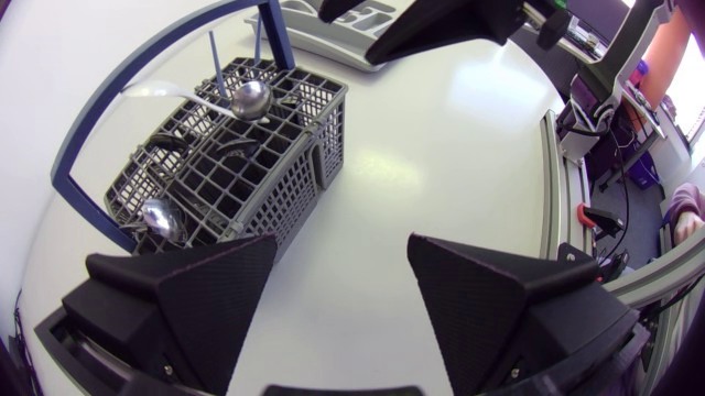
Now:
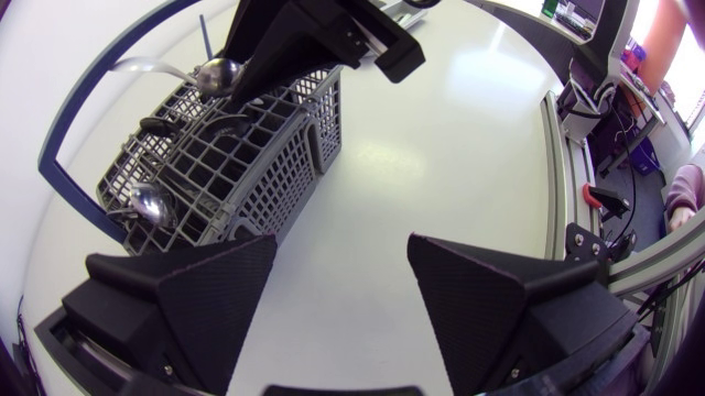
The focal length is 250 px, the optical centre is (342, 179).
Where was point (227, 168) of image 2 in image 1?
[235, 187]
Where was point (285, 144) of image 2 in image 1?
[291, 165]
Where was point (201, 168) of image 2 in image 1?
[210, 186]
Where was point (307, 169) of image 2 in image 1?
[310, 187]
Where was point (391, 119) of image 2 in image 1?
[392, 135]
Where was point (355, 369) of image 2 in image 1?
[351, 375]
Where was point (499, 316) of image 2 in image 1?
on the gripper
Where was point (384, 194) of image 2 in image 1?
[384, 209]
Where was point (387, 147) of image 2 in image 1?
[387, 163]
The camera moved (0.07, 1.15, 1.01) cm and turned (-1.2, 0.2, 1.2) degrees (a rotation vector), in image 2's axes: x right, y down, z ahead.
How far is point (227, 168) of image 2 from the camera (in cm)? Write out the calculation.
In image 1: (235, 187)
Lens distortion: too large to triangulate
Depth ~ 15.2 cm
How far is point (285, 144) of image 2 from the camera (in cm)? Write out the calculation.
In image 1: (291, 165)
Lens distortion: small
With the camera's turn undone = (291, 165) rotated by (1.2, -0.2, -1.2) degrees = (290, 161)
Parallax in y = 161 - 144 = 17 px
Pixels from centre = 161 - 179 = -18 px
Depth = (focal length * move down - pixels from centre * move ahead) / parallax = (250 * 1.15 - (-18) * 1.01) / 17 = (287.5 - (-18.18)) / 17 = 305.68 / 17 = 18.0 cm
